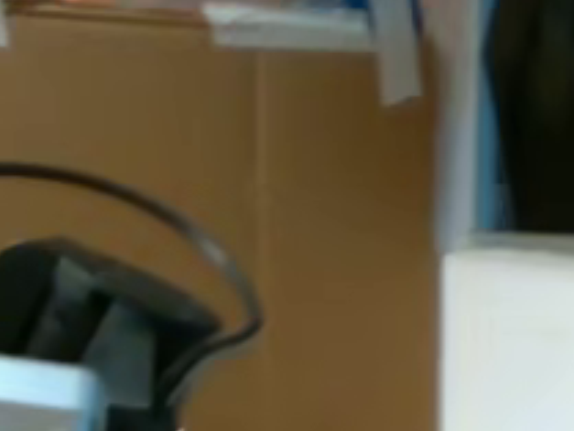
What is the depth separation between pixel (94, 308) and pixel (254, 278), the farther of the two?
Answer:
Looks like 29.1 inches.
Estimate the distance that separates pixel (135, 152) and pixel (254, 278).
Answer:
My estimate is 7.2 inches.
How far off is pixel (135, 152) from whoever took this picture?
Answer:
38.1 inches.
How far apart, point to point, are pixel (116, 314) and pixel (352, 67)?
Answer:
Roughly 32.4 inches.
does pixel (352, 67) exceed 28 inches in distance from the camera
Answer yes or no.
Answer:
yes
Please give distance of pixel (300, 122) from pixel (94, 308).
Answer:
Just about 30.6 inches.
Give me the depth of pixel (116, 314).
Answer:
Maybe 10.3 inches.
